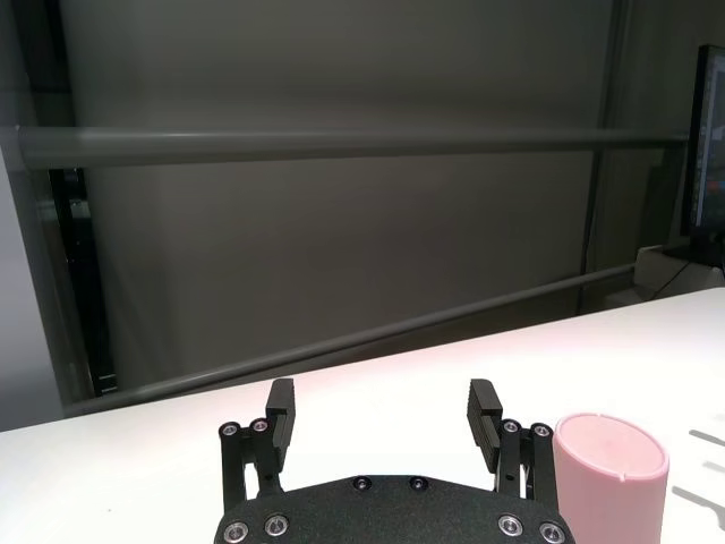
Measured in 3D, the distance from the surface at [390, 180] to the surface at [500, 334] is 54.5 centimetres.
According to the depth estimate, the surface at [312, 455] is 34.0 centimetres from the camera.
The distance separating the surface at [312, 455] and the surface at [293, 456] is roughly 1.4 centimetres.
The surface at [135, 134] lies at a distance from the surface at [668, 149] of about 133.5 centimetres.
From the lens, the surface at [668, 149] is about 122.0 centimetres away.
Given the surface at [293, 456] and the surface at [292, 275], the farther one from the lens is the surface at [292, 275].
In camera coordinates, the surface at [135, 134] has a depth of 53.6 centimetres.
